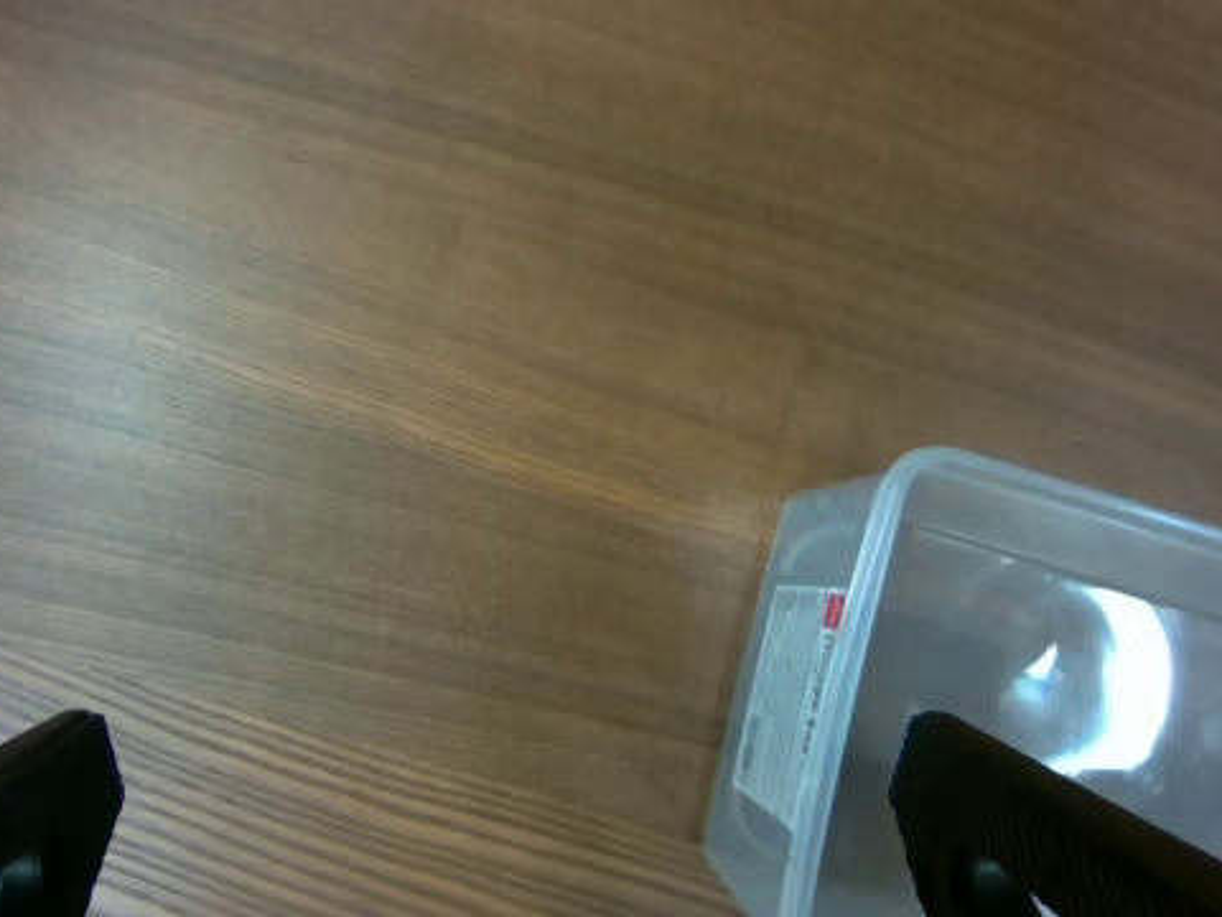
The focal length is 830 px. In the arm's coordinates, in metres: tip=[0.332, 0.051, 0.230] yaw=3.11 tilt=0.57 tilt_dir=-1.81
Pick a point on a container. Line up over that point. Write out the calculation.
Container: pixel (983, 594)
Where the gripper would land: (430, 602)
Error right in the image ≈ 0.247 m
Error up in the image ≈ 0.003 m
Image right, in the arm's axes = (cos(yaw), sin(yaw)) = (cos(3.11), sin(3.11)) = (-1.000, 0.032)
Image up, in the arm's axes = (-sin(yaw), cos(yaw)) = (-0.032, -1.000)
Move = error right × image right + error up × image up = 0.247 × (-1.000, 0.032) + 0.003 × (-0.032, -1.000) = (-0.247, 0.005) m
New position = tip + move = (0.332, 0.051) + (-0.247, 0.005) = (0.085, 0.056) m
Length of the move = √((-0.247)² + 0.005²) = 0.247 m
Lined up to begin with (within 0.02 m)? 0.247 ≥ 0.02, so no
